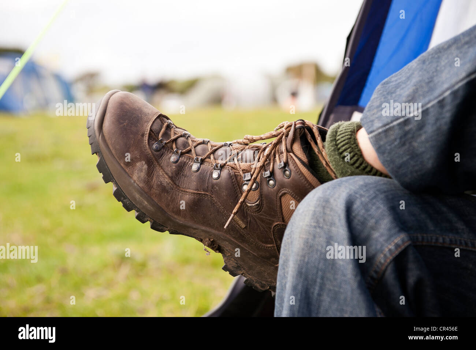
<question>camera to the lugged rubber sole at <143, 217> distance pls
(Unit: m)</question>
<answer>Approximately 0.605 m.</answer>
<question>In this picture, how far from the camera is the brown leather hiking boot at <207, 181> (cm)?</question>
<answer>I'd estimate 58.5 cm.</answer>
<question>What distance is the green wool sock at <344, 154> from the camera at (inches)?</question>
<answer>Approximately 18.9 in.</answer>
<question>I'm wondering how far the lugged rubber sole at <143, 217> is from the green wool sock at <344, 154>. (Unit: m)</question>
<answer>I'd say 0.251 m.</answer>
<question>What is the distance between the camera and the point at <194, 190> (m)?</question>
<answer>Estimated at 0.587 m.</answer>
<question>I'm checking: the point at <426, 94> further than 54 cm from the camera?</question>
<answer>Nope.</answer>
